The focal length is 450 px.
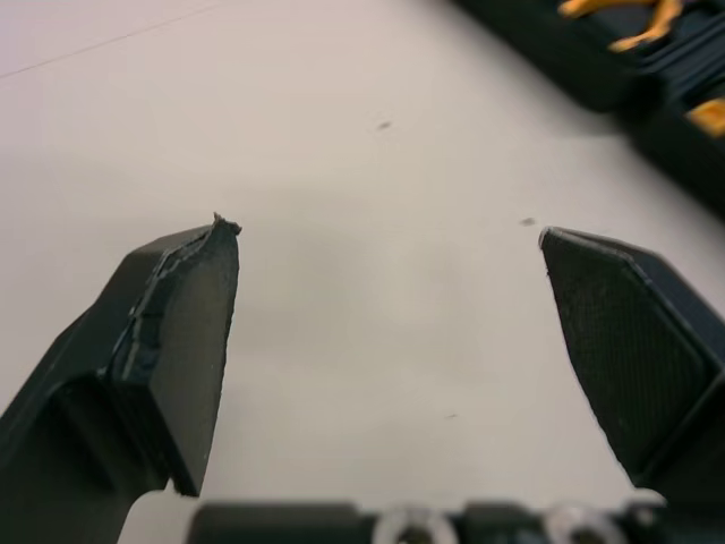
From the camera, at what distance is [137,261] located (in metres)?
0.070

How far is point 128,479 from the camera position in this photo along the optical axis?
6.2 centimetres

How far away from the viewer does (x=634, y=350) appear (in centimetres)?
6.7

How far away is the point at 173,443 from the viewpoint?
0.062 meters

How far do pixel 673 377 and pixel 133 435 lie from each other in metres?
0.073

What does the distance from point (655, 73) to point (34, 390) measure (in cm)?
27.4

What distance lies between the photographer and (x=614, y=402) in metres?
0.073

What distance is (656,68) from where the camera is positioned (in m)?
0.220

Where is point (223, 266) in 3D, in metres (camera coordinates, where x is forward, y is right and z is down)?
(0.089, -0.028, -0.001)

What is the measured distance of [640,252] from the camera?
72 mm

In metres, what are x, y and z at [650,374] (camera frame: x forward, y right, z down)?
(0.064, 0.042, 0.015)

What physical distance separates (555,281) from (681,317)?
0.114 feet

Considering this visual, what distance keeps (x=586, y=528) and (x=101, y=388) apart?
6.3 cm

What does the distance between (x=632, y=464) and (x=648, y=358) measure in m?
0.018

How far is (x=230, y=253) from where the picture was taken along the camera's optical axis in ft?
0.311

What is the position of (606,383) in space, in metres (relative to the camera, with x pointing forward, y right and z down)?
(0.075, 0.041, 0.019)

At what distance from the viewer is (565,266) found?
9.0cm
